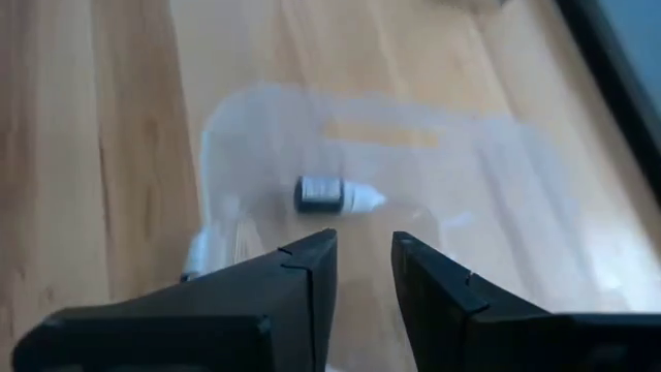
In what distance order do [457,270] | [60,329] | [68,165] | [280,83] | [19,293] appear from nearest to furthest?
[60,329]
[457,270]
[19,293]
[68,165]
[280,83]

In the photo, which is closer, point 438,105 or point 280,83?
point 280,83

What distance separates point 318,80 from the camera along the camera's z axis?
0.701ft

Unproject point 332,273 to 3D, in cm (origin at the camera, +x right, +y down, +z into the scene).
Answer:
(-0.2, 2.2, 8.8)

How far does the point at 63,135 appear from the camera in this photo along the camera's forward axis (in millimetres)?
167

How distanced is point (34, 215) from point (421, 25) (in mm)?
262

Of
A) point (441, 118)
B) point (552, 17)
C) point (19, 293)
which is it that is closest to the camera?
point (19, 293)

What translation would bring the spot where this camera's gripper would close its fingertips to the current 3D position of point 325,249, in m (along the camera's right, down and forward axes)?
(-0.014, -0.002, -0.019)

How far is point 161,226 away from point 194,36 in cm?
11.7

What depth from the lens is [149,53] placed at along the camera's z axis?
0.192 meters

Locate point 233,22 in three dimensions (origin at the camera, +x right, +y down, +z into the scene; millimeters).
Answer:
(-66, -105, 213)

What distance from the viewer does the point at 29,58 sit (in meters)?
0.175

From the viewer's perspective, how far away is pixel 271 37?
215mm

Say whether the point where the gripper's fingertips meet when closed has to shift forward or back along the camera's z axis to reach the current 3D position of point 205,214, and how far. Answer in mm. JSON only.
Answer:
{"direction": "forward", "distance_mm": 62}

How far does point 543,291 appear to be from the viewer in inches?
8.01

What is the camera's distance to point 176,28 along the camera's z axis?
7.93 inches

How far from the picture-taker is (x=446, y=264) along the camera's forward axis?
8.0 cm

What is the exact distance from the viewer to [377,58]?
9.09 inches

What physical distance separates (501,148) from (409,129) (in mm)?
69

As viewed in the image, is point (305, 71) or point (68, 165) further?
point (305, 71)

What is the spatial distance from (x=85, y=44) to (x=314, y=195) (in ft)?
0.501

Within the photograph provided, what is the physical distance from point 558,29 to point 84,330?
36.7cm

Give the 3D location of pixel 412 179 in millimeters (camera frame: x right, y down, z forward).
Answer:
(46, -5, 207)

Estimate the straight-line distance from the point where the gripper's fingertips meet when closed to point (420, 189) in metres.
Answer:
0.106

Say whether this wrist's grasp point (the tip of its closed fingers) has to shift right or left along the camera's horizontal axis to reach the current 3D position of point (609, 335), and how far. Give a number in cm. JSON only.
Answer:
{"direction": "right", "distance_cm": 1.9}

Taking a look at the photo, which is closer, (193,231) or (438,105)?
(193,231)
